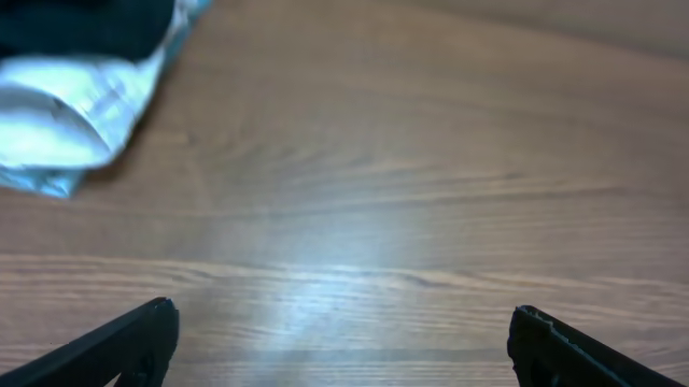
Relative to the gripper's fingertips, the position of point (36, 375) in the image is lower.
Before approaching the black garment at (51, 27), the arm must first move 8.1 inches to the left and 2.8 inches up.
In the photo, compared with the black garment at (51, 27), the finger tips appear lower.
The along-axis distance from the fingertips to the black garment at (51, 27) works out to 7.8 inches.
